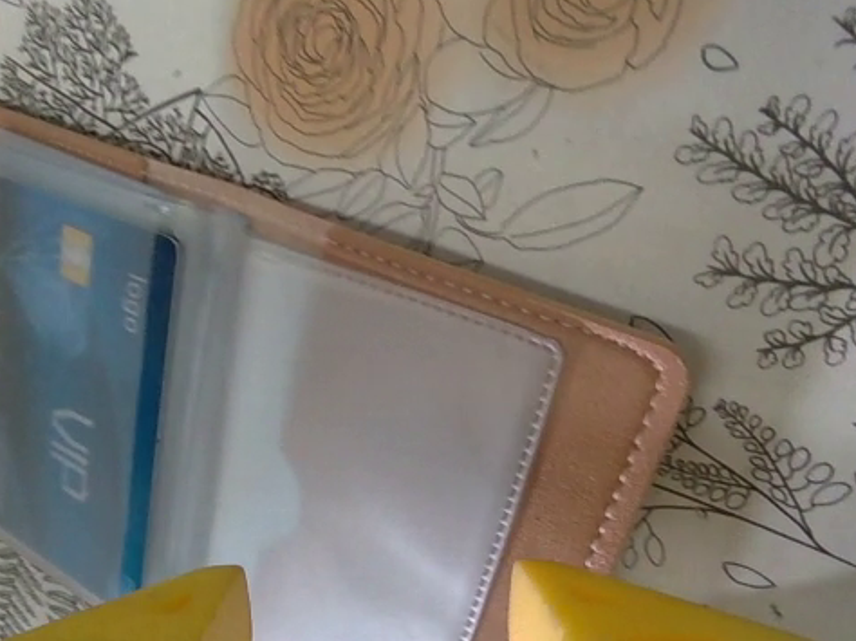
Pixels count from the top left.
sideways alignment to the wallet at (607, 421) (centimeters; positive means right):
+3.4
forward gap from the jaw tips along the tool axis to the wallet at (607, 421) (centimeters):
1.9
